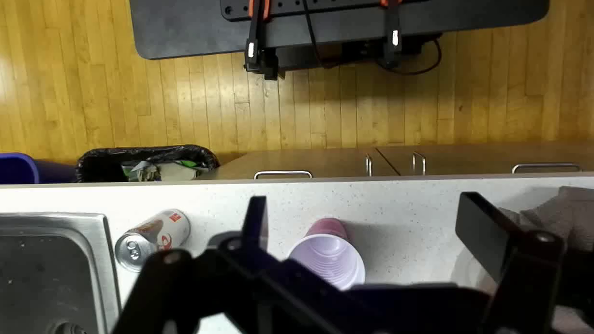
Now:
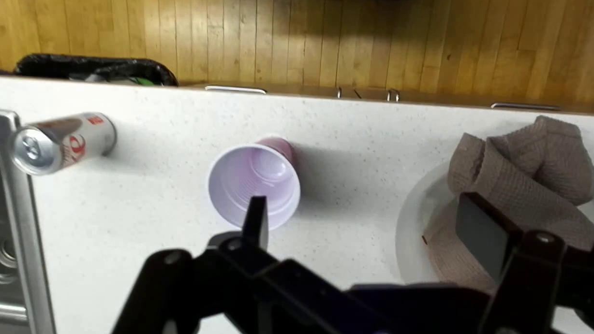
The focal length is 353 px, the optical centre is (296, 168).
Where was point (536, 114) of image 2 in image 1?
[558, 182]
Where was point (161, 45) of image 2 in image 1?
[194, 124]
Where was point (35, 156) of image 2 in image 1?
[136, 257]
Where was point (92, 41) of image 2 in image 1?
[132, 126]
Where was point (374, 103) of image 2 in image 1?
[411, 180]
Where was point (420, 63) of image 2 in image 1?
[434, 116]
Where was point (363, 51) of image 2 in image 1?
[379, 111]
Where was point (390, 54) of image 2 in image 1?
[404, 111]
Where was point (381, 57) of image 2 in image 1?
[397, 114]
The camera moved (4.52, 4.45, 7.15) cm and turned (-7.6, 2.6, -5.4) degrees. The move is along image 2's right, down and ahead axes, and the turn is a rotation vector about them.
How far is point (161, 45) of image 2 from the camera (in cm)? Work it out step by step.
In image 1: (194, 124)
Lens distortion: small
With the camera's turn undone = (194, 124) rotated by (7.6, -2.6, 5.4) degrees = (180, 64)
Parallax in x = 180 − 161 = 19 px
Pixels from centre = 180 − 296 = -116 px
Depth = (focal length × move right − pixels from centre × move ahead) / parallax = (353 × 4.52 − (-116) × 7.15) / 19 = (1595.56 − (-829.4)) / 19 = 2424.96 / 19 = 127.6 cm
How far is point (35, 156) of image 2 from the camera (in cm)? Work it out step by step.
In image 1: (136, 257)
Lens distortion: small
With the camera's turn undone = (136, 257) rotated by (7.6, -2.6, 5.4) degrees = (114, 194)
Parallax in x = 114 − 35 = 79 px
Pixels from centre = 114 − 296 = -182 px
Depth = (focal length × move right − pixels from centre × move ahead) / parallax = (353 × 4.52 − (-182) × 7.15) / 79 = (1595.56 − (-1301.3)) / 79 = 2896.86 / 79 = 36.7 cm
